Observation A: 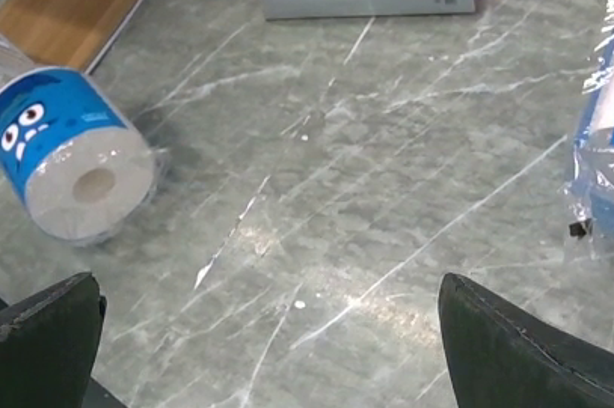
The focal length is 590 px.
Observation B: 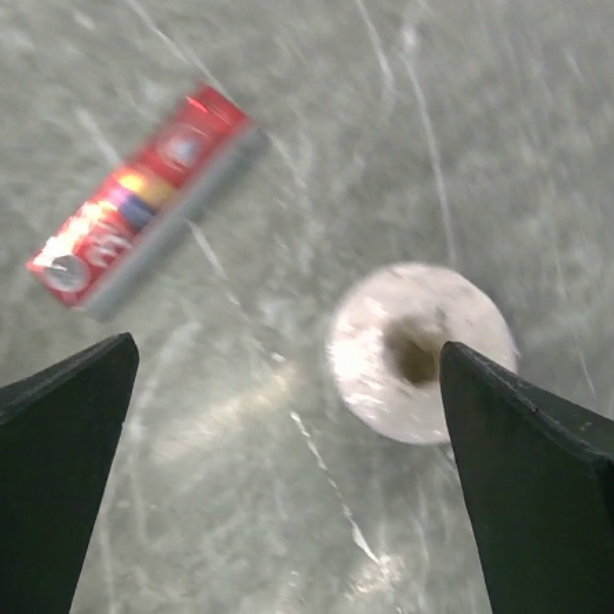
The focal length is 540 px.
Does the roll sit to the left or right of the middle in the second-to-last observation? Left.
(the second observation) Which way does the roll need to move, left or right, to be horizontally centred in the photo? Left.
